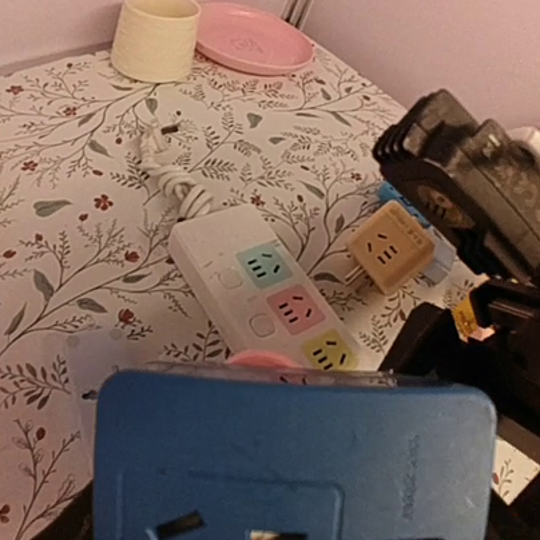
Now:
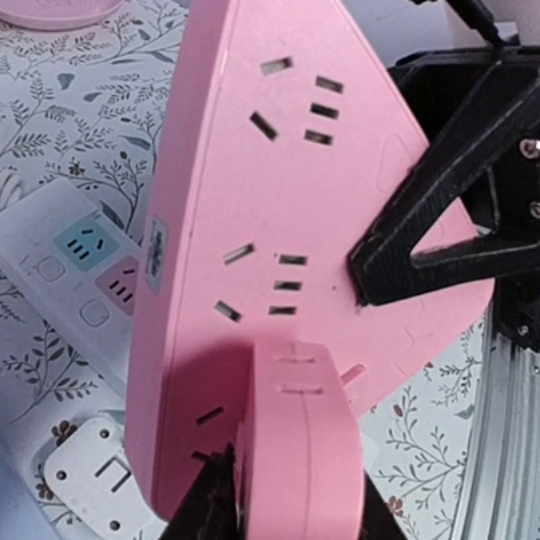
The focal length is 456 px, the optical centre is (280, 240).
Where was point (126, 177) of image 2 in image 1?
[300, 218]
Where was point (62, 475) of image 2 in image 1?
hidden
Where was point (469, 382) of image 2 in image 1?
out of view
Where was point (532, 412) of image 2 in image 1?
out of view
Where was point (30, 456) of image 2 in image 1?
hidden
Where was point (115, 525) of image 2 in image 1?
hidden
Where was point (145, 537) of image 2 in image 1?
hidden
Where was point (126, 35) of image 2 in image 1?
[309, 91]
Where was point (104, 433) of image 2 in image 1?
hidden
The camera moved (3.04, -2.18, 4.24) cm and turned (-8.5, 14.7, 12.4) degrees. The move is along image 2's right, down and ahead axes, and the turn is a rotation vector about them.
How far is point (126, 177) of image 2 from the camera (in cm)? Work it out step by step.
Match in image 1: (300, 218)
Lens distortion: too large to triangulate
Estimated depth ≈ 37.2 cm
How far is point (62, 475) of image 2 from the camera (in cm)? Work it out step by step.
Match in image 1: hidden, so can't triangulate
Estimated depth ≈ 20.8 cm
